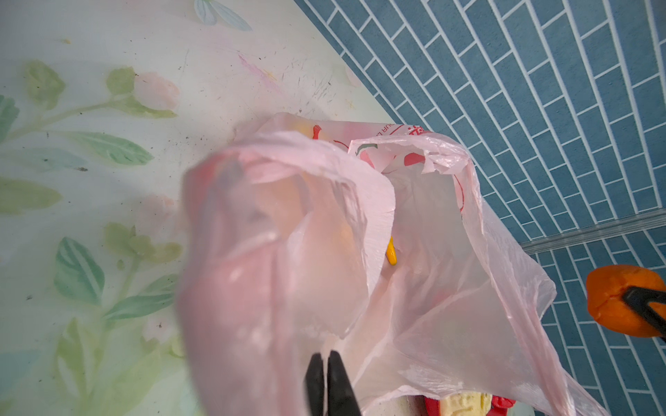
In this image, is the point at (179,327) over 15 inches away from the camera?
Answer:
nope
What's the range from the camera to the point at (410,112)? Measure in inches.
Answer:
24.8 inches
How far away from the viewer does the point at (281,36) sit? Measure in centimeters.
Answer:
42.3 centimeters
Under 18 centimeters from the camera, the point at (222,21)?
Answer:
nope
